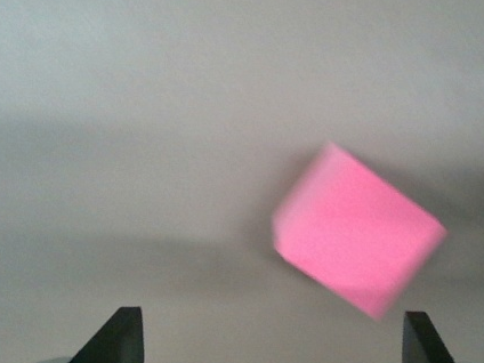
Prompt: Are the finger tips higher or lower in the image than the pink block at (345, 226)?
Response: The finger tips are lower in the image.

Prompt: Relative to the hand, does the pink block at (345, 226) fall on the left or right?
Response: Should be right.

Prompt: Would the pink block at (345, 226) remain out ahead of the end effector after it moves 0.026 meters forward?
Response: yes

